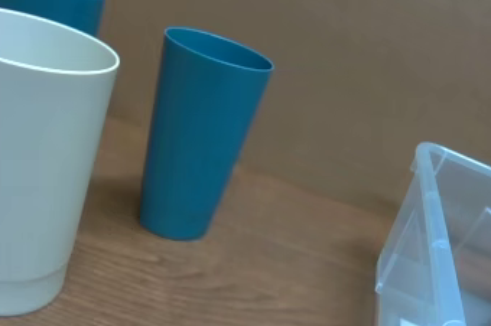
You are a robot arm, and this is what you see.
Compared to the container near (485, 231), is the blue cup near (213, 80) more to the left or to the right in this photo? -> left
Is the blue cup too wide for the jaws at an opening of 2 in? -> Yes.
In image coordinates, must the blue cup move up or down to reach the container near (485, 231)? -> down
